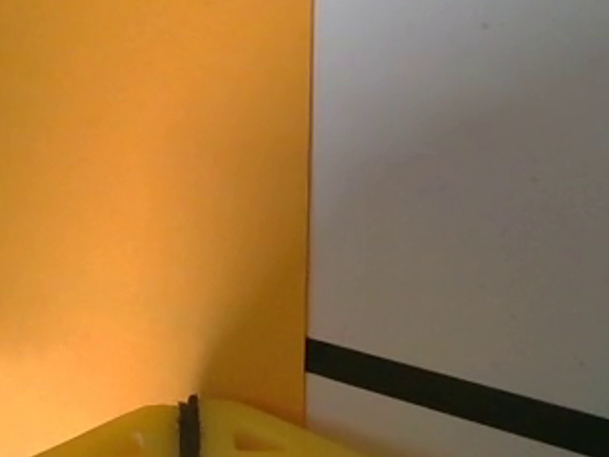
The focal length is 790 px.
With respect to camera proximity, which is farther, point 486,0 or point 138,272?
point 138,272

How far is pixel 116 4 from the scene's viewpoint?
0.282 ft

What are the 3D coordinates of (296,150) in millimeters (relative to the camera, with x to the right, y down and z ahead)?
(-1, -8, 83)

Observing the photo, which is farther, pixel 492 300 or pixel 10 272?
pixel 10 272

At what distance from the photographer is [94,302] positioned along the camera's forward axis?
0.098m

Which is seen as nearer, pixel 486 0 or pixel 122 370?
pixel 486 0

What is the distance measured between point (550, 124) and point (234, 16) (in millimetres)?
32

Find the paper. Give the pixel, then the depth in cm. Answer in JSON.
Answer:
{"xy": [14, 30], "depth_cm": 9.2}

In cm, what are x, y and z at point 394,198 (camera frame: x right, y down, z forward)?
(0.9, -0.3, 8.0)

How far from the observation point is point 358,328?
8.5 cm

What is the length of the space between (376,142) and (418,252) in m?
0.011

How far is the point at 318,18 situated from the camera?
3.10 inches

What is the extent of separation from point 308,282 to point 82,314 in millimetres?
32

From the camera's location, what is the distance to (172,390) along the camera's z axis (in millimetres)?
97

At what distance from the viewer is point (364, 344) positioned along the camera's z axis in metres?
0.085

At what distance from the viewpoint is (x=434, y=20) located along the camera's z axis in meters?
0.074

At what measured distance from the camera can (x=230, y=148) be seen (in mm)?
85

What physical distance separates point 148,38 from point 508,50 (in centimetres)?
3.8
